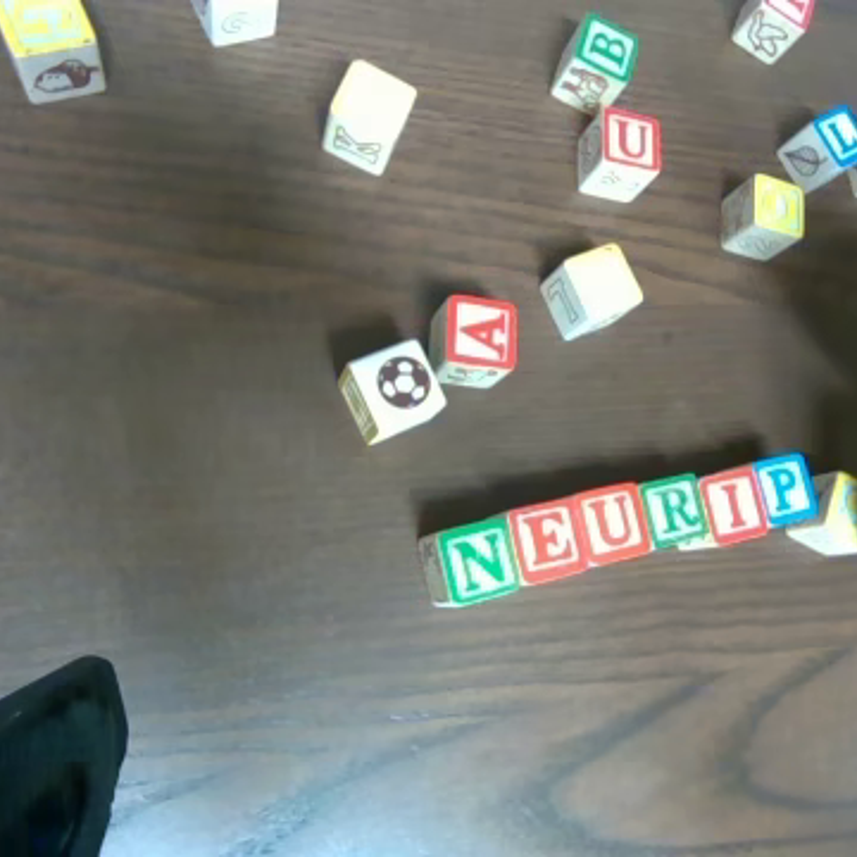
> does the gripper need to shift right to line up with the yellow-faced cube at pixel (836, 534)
yes
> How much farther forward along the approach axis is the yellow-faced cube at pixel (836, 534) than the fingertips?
23.2 centimeters
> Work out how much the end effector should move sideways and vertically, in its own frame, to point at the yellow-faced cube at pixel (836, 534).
right 16.1 centimeters, down 13.0 centimeters
